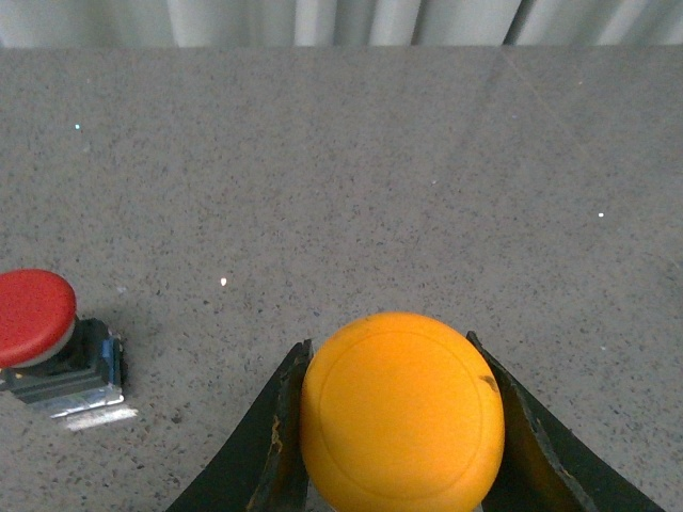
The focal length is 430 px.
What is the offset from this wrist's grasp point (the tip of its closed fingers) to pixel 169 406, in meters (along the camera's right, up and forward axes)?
(-0.092, -0.048, 0.102)

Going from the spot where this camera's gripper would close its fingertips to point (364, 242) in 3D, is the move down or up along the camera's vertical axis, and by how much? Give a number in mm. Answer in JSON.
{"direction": "up", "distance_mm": 34}

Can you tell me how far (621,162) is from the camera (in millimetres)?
384

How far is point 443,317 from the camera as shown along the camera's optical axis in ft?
0.846

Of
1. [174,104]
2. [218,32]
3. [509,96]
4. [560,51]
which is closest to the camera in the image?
[174,104]

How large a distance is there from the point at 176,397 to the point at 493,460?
175 millimetres

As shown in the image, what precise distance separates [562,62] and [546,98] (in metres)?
0.096

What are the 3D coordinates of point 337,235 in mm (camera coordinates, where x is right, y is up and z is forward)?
(-2, 18, 286)

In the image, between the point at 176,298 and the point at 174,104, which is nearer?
the point at 176,298

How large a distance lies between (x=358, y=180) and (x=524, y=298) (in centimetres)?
14.4

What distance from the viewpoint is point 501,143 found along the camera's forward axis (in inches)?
14.78

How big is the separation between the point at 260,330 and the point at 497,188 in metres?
0.220

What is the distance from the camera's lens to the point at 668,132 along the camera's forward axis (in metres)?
0.430

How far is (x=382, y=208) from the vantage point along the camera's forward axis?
0.307 meters

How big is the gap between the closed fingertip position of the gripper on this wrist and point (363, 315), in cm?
15.0

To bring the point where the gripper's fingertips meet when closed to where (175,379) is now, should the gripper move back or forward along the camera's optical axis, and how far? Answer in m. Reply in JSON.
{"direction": "forward", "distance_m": 0.110}

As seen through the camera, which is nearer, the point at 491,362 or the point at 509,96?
the point at 491,362

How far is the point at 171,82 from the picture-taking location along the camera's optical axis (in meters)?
0.366

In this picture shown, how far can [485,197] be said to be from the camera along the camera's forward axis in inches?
12.95

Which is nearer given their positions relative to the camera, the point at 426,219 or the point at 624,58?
the point at 426,219

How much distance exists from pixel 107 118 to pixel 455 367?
0.344m

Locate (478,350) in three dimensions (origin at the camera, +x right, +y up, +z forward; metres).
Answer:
(0.029, -0.018, 0.088)

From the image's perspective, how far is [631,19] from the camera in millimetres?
512

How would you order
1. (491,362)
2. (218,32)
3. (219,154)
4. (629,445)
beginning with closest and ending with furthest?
(491,362), (629,445), (219,154), (218,32)

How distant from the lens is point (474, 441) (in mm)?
70

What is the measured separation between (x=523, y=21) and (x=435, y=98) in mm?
170

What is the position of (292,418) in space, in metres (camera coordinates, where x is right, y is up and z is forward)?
(-0.008, -0.027, 0.073)
